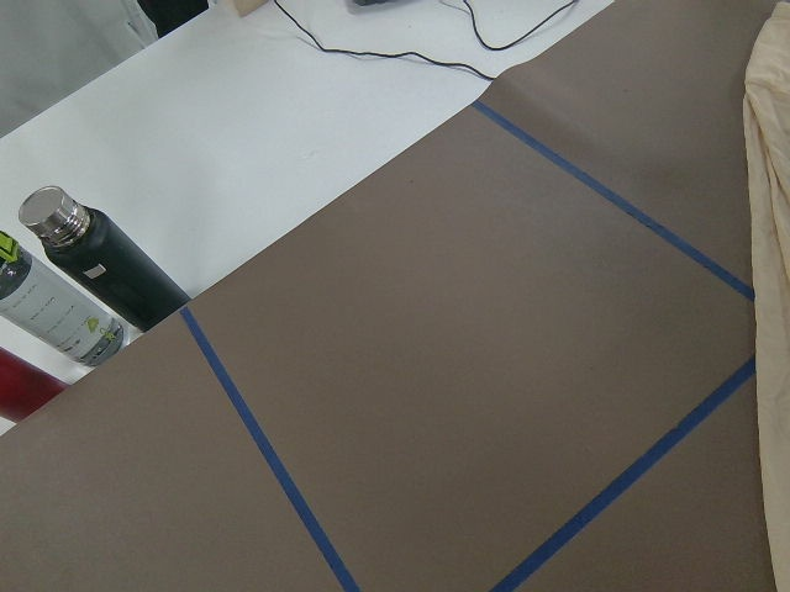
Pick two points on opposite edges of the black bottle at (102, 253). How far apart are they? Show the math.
True size ≈ 6.7 cm
Endpoints: (76, 282), (123, 233)
Size in pixels = √((123 - 76)² + (282 - 233)²) = 68 px
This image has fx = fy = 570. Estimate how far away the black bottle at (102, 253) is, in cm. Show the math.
Distance = focal length · true size / size in pixels = 570 · 6.7 / 68 = 56.2 cm
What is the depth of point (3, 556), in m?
0.50
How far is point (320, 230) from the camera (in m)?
0.62
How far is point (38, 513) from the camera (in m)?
0.52
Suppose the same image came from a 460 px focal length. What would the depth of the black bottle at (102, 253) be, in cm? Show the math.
Distance = focal length · true size / size in pixels = 460 · 6.7 / 68 = 45.3 cm
